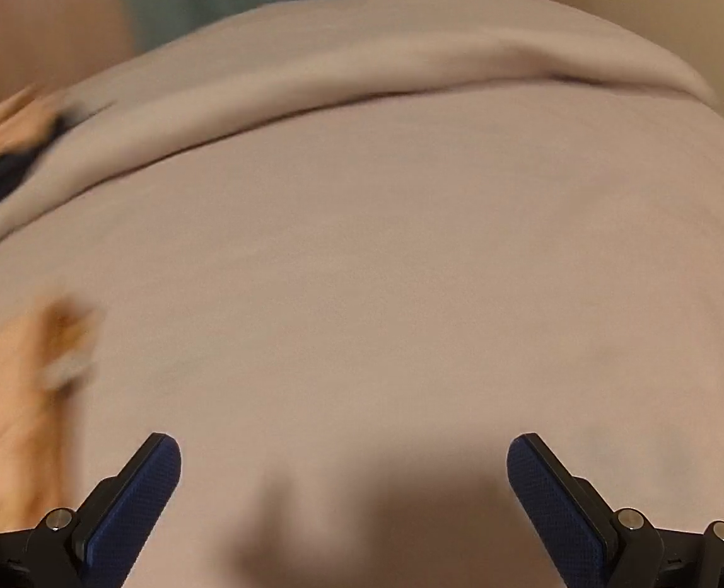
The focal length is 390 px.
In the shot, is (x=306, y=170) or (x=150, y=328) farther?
(x=306, y=170)

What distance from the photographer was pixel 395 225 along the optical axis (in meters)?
0.293

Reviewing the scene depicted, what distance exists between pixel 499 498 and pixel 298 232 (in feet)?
0.769

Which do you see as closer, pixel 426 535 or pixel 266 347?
pixel 426 535

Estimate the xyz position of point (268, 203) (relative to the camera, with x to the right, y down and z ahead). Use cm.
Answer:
(-8.3, -8.3, 33.7)

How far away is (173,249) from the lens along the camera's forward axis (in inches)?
12.43

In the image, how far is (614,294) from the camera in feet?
0.739

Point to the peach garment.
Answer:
(19, 397)

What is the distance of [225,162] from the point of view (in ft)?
1.354

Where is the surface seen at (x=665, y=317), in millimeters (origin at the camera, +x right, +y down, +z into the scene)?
(208, 12, 206)

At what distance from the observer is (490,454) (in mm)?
173

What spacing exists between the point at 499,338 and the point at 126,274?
31.1 centimetres

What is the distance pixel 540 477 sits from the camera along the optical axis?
0.277ft

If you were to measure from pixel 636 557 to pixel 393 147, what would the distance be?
0.387m

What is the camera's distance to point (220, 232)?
0.318 m

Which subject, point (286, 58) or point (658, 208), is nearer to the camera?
point (658, 208)

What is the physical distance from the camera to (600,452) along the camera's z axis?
162 mm

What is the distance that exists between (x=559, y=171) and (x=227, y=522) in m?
0.380
